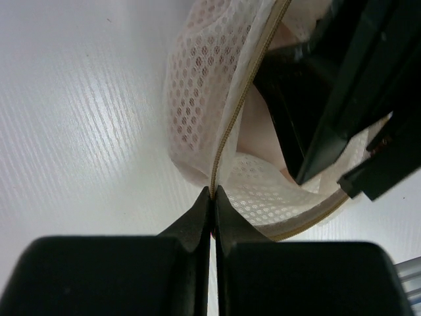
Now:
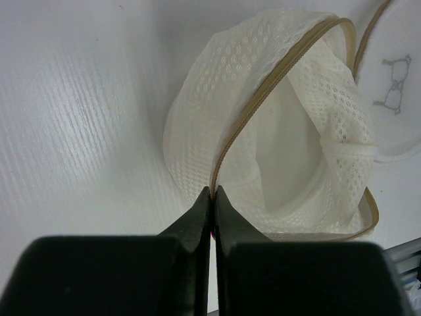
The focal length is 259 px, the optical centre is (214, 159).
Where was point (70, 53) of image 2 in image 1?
[60, 70]
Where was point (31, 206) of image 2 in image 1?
[35, 221]
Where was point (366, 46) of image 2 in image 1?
hidden
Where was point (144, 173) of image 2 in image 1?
[143, 186]
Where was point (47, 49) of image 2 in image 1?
[37, 67]
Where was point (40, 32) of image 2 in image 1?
[30, 51]
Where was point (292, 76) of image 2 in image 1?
hidden
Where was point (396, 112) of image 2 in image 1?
out of view
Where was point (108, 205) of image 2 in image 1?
[109, 219]
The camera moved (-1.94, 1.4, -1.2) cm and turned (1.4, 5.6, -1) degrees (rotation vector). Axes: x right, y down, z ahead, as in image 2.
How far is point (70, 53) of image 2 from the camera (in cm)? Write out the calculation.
Same point in image 1: (60, 70)
Lens distortion: small
Corrected for the turn = (60, 70) rotated by (-1.4, -5.6, 1) degrees = (27, 68)
Parallax in x = 27 - 70 = -43 px
Pixels from centre = 27 - 214 = -187 px
Depth = (focal length * move right - pixels from centre * move ahead) / parallax = (259 * (-1.94) - (-187) * (-1.2)) / (-43) = (-502.46 - 224.4) / (-43) = -726.86 / (-43) = 16.9 cm
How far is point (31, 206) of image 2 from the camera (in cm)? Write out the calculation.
Same point in image 1: (35, 221)
Lens distortion: small
Corrected for the turn = (35, 221) rotated by (-1.4, -5.6, 1) degrees = (-8, 229)
Parallax in x = -8 - 31 = -39 px
Pixels from centre = -8 - 214 = -222 px
Depth = (focal length * move right - pixels from centre * move ahead) / parallax = (259 * (-1.94) - (-222) * (-1.2)) / (-39) = (-502.46 - 266.4) / (-39) = -768.86 / (-39) = 19.7 cm
